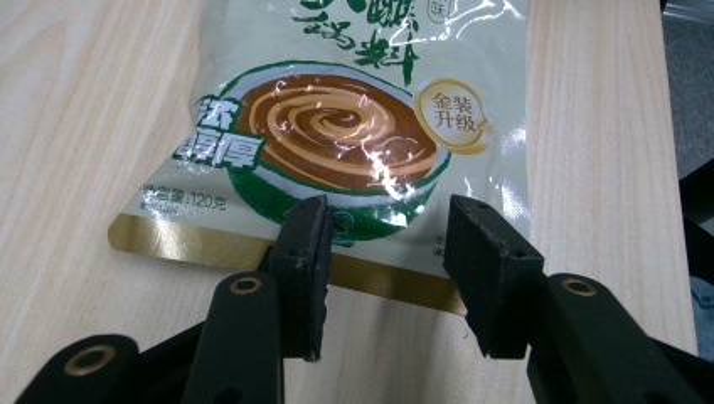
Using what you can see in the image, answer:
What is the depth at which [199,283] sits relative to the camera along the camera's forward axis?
111 mm

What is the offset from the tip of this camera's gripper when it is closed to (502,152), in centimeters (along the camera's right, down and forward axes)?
(4.0, -2.5, 1.1)

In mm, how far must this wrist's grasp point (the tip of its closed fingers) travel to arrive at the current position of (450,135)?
36

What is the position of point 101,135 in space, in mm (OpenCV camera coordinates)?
(-89, -23, 126)

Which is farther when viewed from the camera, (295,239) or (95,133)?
(95,133)

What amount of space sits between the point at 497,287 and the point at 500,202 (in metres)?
0.06

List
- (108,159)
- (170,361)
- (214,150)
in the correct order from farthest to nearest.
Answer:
1. (108,159)
2. (214,150)
3. (170,361)

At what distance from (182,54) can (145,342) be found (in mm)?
103

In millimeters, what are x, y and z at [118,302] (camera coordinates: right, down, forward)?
(-71, 30, 109)

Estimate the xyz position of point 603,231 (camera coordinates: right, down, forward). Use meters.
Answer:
(0.083, 0.010, 0.122)

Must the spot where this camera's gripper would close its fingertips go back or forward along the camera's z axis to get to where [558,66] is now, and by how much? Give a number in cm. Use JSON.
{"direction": "forward", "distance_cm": 2.9}

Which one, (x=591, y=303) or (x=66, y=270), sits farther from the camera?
(x=66, y=270)

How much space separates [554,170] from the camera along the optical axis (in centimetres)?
12.8

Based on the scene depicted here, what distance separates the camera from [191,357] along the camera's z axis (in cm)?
6.1

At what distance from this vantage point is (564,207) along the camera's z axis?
12.4 cm

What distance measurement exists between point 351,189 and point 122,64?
10.3cm

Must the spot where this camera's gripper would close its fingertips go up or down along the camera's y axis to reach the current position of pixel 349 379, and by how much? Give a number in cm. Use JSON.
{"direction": "down", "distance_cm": 4.3}

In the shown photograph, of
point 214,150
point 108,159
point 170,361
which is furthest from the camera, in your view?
point 108,159

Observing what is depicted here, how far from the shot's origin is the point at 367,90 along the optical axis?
0.377 feet

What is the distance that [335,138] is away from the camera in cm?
10.9

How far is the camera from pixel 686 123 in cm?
83.1

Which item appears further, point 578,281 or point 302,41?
point 302,41

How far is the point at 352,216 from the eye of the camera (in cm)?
10.7

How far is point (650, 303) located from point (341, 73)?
0.12 m

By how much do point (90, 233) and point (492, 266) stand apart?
0.392 feet

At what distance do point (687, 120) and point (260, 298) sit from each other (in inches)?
43.91

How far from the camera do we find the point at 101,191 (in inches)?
4.72
